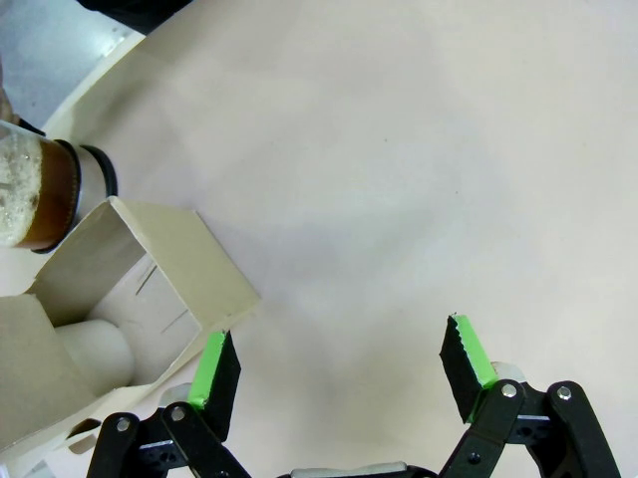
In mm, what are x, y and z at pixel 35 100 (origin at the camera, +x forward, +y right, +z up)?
(1375, -1496, 761)

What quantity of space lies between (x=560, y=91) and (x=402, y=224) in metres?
0.171

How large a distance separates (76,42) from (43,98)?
0.333 m

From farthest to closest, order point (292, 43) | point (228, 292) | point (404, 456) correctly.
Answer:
point (292, 43) > point (404, 456) > point (228, 292)

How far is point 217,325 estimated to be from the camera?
0.564ft

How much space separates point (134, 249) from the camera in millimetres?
239

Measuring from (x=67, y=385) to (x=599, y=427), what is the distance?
0.229 m

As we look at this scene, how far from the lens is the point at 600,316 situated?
20.8 cm

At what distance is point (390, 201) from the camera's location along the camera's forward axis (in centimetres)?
23.4

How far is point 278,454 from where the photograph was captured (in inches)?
9.29

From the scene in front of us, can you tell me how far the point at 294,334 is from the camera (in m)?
0.239

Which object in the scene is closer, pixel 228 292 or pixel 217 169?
pixel 228 292

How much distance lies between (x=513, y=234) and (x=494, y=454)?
0.189m

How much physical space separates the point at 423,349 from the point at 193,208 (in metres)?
0.188

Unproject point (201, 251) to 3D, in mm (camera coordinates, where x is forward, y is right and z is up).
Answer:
(212, -71, -4)

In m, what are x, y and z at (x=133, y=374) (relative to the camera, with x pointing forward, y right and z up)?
(0.254, -0.151, -0.106)

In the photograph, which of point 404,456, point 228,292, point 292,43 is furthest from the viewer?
point 292,43

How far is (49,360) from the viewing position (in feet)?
0.492

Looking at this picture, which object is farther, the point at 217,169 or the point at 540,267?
the point at 217,169

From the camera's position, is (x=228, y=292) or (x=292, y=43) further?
(x=292, y=43)

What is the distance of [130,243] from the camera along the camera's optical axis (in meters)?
0.228

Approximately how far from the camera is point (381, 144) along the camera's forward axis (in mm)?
237

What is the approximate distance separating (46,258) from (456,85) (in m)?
0.380
